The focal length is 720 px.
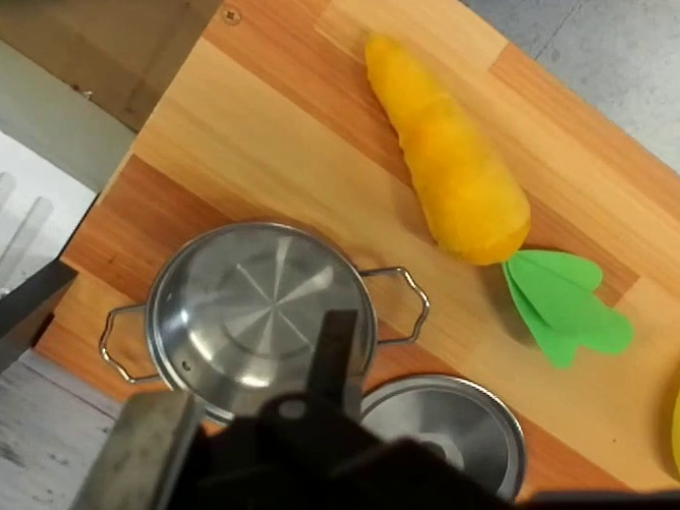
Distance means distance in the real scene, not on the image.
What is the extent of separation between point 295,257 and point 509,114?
0.373 ft

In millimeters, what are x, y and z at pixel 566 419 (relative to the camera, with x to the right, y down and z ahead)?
(114, 83, 352)

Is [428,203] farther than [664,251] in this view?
No

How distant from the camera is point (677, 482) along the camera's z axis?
1.162ft

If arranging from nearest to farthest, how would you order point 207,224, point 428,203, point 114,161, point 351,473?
point 351,473 → point 428,203 → point 207,224 → point 114,161

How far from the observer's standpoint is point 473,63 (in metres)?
0.305

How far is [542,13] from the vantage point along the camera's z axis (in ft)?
2.701

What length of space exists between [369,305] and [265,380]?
0.208 ft

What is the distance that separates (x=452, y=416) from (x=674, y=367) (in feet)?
0.371

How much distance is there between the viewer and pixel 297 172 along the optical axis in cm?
32.9

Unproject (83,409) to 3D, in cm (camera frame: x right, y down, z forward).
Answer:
(-11.7, 7.1, 35.2)

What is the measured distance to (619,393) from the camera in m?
0.345

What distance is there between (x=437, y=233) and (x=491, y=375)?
0.320 feet

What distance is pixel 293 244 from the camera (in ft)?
1.049

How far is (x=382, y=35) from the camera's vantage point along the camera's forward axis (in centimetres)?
30.0

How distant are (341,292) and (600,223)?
0.404 feet

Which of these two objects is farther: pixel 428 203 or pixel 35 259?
pixel 35 259

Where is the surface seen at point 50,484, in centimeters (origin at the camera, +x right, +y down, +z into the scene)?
(-11.3, 9.1, 30.5)

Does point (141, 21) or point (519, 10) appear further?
point (519, 10)

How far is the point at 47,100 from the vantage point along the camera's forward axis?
1.319ft

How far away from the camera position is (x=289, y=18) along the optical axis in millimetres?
309

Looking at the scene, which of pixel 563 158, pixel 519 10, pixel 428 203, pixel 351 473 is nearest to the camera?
pixel 351 473

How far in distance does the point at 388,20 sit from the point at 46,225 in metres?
0.181
